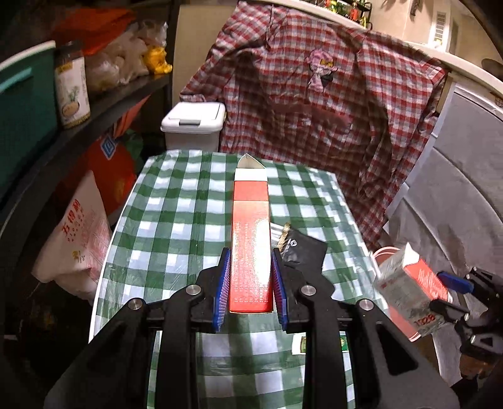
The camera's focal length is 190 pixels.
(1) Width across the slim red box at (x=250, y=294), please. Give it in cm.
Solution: 2.4 centimetres.
